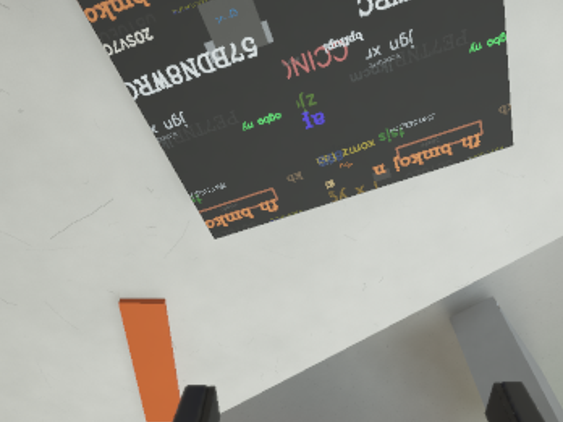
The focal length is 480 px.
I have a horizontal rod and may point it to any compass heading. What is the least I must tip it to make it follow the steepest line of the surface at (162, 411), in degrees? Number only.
0
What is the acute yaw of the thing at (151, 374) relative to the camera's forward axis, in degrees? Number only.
3
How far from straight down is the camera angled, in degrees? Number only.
33
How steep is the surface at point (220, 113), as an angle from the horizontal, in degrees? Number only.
0
